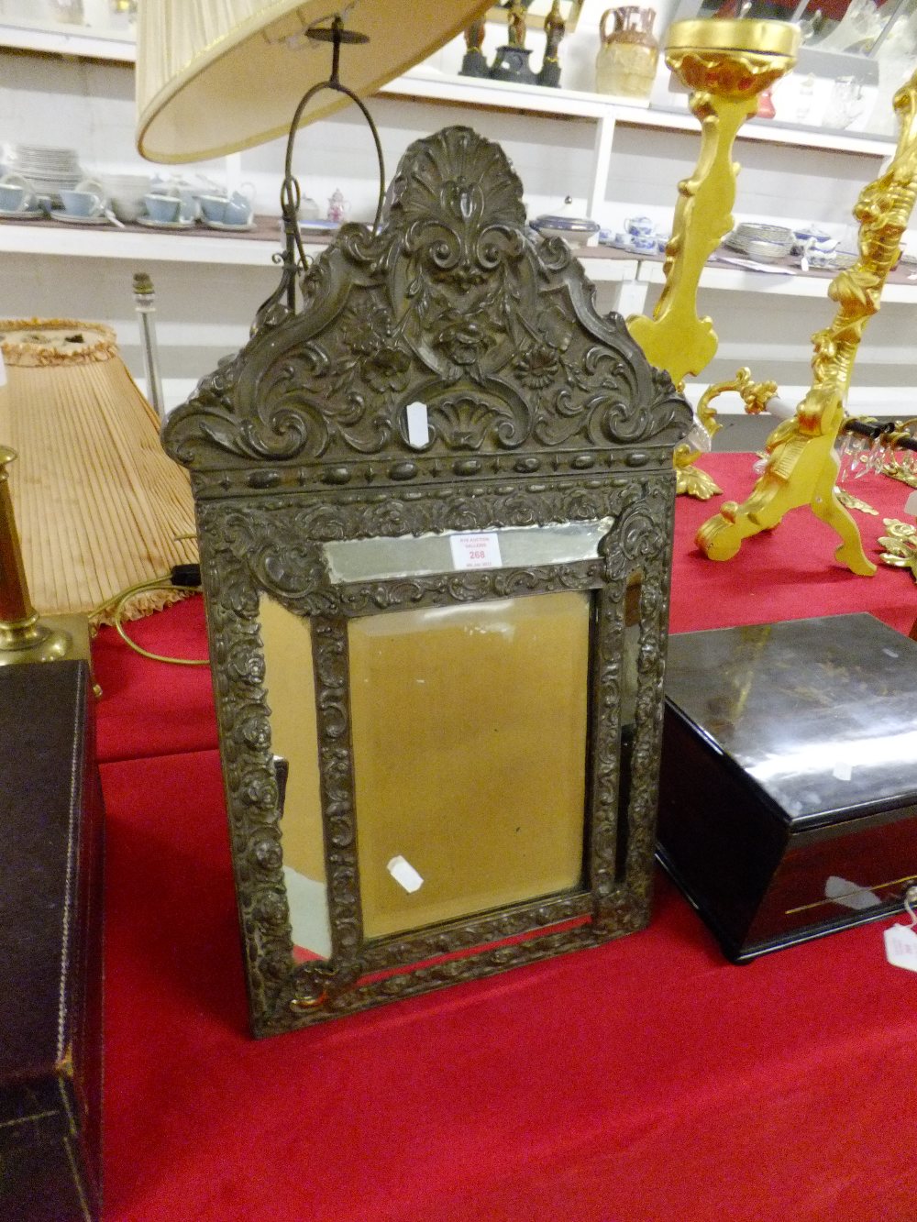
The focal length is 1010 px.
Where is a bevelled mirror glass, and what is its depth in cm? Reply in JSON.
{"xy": [433, 598], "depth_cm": 63.8}
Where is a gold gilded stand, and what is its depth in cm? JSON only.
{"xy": [708, 191], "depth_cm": 102.9}
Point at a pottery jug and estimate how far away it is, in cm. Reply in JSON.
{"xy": [627, 52], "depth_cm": 183.2}
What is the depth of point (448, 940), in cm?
68.6
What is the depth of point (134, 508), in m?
1.103
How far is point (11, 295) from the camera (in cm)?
193.3
